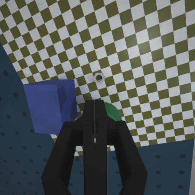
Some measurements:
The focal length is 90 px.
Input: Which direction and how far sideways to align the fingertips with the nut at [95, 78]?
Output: Right: 0.2 centimetres
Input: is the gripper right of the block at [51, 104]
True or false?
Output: True
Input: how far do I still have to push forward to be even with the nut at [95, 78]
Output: 8.1 centimetres
